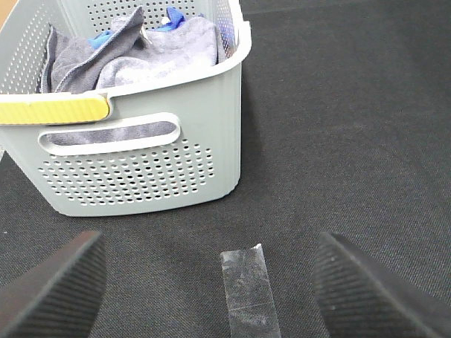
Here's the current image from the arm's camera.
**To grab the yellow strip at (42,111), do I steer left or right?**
left

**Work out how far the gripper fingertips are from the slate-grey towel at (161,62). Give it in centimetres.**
39.3

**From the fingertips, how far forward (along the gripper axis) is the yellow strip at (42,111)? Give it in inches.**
7.1

